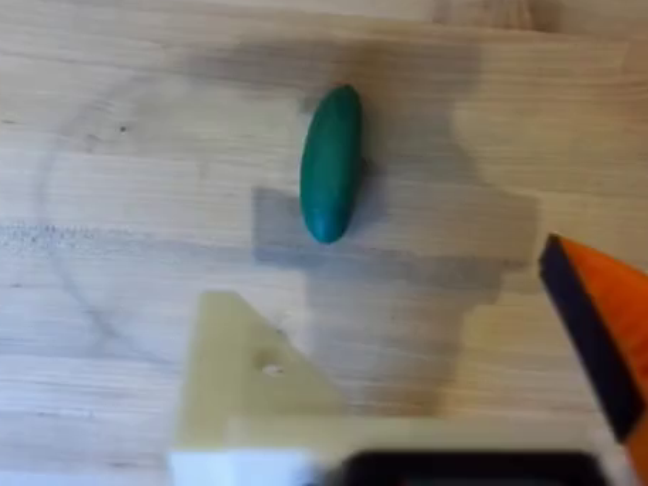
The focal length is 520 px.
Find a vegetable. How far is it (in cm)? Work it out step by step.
Location: (331, 163)
Edge pixels: (319, 241), (345, 86)
Apparent size = √((345 - 319)² + (241 - 86)²) = 157 px
Physical size ≈ 8.9 cm
Distance = focal length × physical size / apparent size = 520 × 8.9 / 157 = 29.5 cm
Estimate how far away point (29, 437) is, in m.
0.36
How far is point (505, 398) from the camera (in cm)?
35.4
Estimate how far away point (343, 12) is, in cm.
29.5
